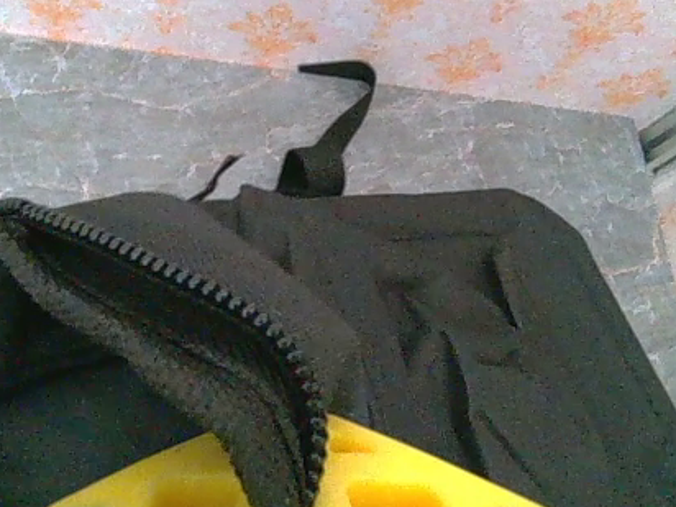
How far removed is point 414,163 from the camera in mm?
464

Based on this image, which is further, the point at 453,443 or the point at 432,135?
the point at 432,135

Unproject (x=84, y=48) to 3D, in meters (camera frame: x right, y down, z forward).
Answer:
(-0.173, -0.140, 0.418)

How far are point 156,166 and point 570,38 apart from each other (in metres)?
0.29

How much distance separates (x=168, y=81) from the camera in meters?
0.43

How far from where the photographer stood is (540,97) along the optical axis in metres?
0.51

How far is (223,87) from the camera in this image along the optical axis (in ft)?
1.44

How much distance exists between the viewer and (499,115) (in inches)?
19.77

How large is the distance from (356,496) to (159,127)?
38.0cm

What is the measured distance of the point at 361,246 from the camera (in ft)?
1.19

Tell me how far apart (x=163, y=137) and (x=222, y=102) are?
50mm

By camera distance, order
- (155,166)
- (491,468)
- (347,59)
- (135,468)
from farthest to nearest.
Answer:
(347,59) → (155,166) → (491,468) → (135,468)

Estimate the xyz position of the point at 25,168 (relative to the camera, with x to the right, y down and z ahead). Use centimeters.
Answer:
(-19.3, -5.2, 38.1)

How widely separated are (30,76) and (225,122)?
0.430 feet

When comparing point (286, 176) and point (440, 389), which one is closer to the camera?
point (440, 389)

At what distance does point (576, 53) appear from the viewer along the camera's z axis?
45.7cm

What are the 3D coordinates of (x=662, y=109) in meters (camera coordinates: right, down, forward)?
(0.263, -0.118, 0.527)

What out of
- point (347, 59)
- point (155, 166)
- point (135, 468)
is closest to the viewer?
point (135, 468)

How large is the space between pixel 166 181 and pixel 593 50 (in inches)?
12.22

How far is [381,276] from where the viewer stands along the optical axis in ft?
1.17

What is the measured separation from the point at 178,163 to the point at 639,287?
0.34 m

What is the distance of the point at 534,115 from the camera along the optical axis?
1.680 feet

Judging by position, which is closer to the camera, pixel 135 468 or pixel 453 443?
pixel 135 468
